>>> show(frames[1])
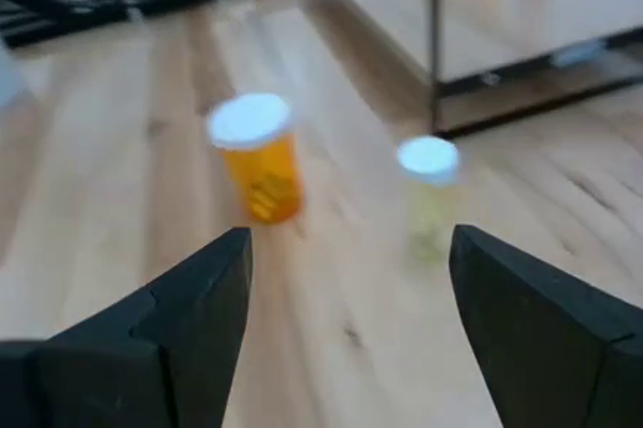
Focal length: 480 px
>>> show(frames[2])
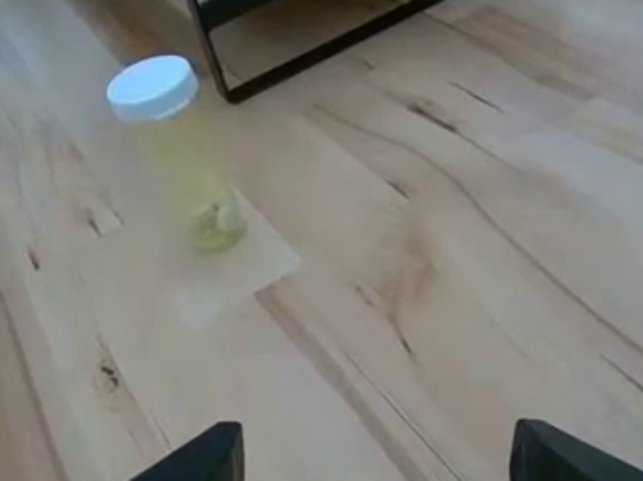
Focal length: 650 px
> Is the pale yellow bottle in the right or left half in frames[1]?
right
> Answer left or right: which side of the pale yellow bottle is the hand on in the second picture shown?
right
